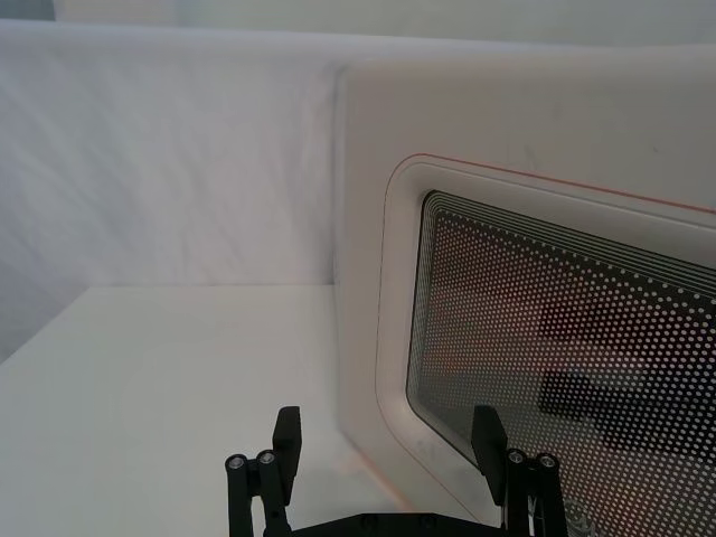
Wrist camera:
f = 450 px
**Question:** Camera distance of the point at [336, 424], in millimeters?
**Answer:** Estimated at 352 millimeters.

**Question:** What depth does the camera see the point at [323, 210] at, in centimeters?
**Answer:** It's about 54.7 centimeters away.

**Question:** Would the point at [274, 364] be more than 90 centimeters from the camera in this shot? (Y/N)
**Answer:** N

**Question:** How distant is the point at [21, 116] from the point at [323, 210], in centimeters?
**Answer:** Roughly 33.3 centimeters.

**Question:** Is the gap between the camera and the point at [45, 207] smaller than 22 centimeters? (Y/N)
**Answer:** N

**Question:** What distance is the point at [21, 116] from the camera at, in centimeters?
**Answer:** Close to 46.0 centimeters.

